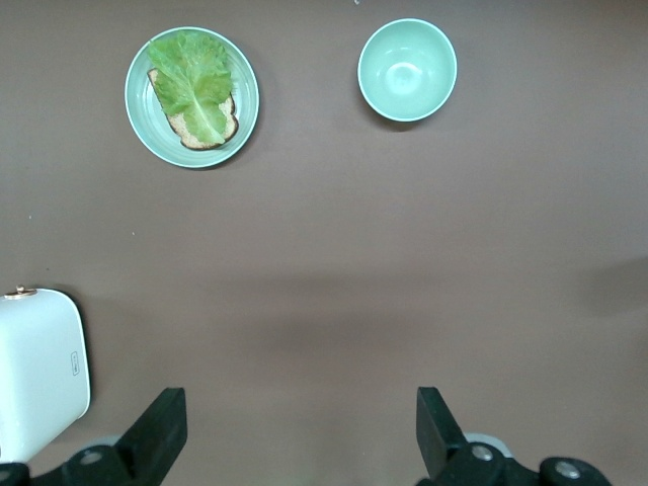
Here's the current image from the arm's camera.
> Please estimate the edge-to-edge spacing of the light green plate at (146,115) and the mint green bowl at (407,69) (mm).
146
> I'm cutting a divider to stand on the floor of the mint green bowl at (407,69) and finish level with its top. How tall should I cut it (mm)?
37
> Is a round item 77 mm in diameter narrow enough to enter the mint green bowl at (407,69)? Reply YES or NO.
YES.
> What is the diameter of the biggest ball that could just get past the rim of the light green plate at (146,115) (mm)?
187
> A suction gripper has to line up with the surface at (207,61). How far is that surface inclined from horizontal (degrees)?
19
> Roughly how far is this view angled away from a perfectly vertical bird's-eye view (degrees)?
8
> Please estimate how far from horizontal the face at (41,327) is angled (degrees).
86
